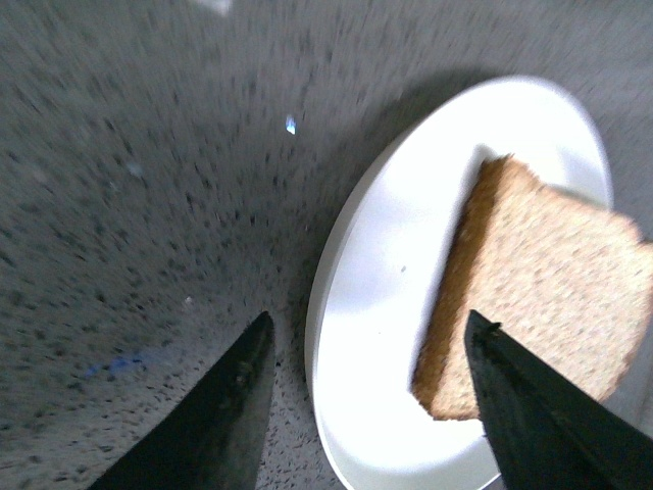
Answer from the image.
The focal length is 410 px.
between the spot at pixel (250, 127) and the spot at pixel (621, 108) which is further from camera
1) the spot at pixel (250, 127) 2) the spot at pixel (621, 108)
-> 2
Tell me how far into the scene the spot at pixel (299, 67) sits, measured from the camera.
1) 10 inches 2) 5 inches
-> 2
The spot at pixel (495, 209) is how far from the camera?
1) 6 inches 2) 3 inches 3) 13 inches 4) 1 inch
-> 1
What is the depth value of the spot at pixel (586, 390)?
1) 5 inches 2) 9 inches
-> 2
What's the z-distance of the spot at pixel (148, 374) from the camera?
1) 4 inches 2) 2 inches
-> 1
